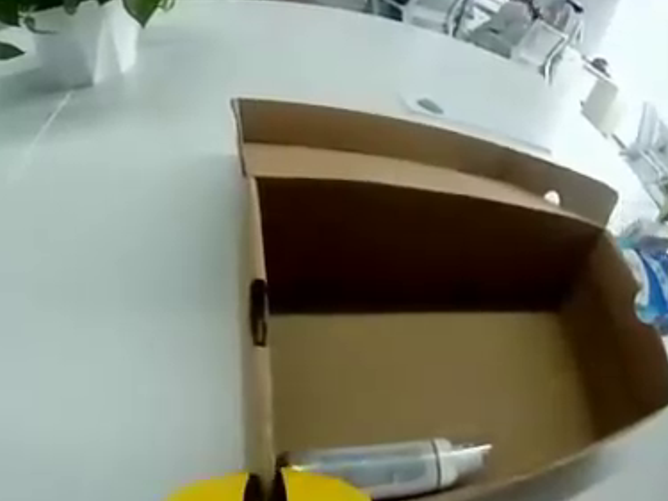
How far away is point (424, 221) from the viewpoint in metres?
0.216

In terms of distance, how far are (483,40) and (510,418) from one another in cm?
332.1

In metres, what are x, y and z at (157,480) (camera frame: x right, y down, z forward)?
(-0.088, 0.117, 0.151)

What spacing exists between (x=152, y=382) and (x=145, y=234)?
116 mm

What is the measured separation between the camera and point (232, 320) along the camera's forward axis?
0.225 m

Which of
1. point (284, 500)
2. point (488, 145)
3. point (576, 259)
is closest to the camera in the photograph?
point (284, 500)

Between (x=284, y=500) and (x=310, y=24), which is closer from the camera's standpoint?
(x=284, y=500)

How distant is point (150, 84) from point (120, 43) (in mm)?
83

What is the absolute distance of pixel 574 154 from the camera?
0.616 meters

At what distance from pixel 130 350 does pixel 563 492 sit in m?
0.319

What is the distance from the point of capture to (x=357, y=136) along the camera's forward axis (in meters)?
0.341

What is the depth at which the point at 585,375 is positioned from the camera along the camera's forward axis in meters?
0.264

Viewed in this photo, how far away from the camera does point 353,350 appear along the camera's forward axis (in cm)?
22.9

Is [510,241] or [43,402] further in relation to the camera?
[510,241]

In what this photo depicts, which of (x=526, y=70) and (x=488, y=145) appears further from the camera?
(x=526, y=70)

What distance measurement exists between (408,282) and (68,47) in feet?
1.550

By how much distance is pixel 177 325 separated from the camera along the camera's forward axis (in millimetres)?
213

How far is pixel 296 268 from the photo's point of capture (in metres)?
0.228

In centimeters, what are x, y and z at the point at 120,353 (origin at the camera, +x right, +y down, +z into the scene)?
(-12.6, 5.9, 19.0)

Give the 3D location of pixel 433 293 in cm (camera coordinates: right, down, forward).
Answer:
(7.4, 3.0, 27.0)

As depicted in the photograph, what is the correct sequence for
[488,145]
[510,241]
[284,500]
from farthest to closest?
[488,145]
[510,241]
[284,500]

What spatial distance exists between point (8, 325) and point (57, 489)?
0.390 ft

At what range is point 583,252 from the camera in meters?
0.276
